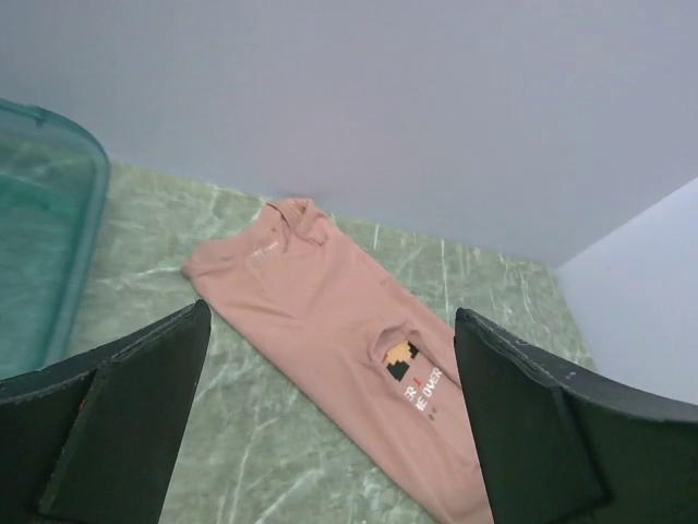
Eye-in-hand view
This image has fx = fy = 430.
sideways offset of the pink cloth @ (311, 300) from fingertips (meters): 0.05 left
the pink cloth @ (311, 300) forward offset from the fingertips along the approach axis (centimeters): 26
